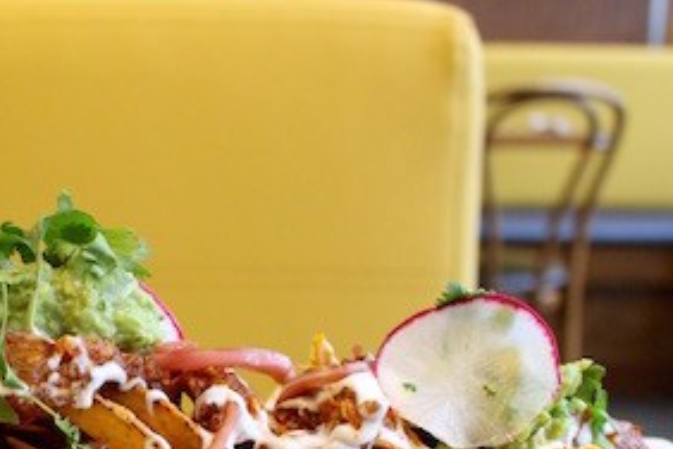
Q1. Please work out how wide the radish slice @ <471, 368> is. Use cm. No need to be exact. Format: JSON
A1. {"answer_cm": 4}

